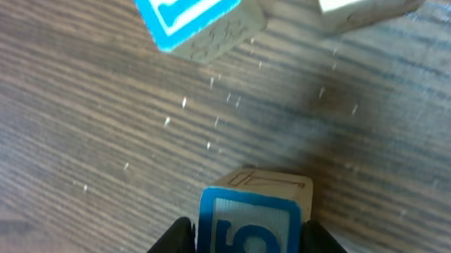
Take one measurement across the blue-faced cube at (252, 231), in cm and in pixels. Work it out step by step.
Actual span ≈ 2.7 cm
Endpoints: (199, 223), (298, 238)
Apparent span = √((298 − 199)² + (238 − 223)²) = 100 px
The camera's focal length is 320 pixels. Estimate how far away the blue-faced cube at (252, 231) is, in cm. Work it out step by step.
Depth = focal length × actual span ÷ apparent span = 320 × 2.7 ÷ 100 = 8.6 cm
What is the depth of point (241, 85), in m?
0.12
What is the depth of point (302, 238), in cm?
8.6
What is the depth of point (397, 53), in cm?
10.9
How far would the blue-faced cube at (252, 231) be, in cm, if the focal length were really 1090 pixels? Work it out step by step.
Depth = focal length × actual span ÷ apparent span = 1090 × 2.7 ÷ 100 = 29.4 cm
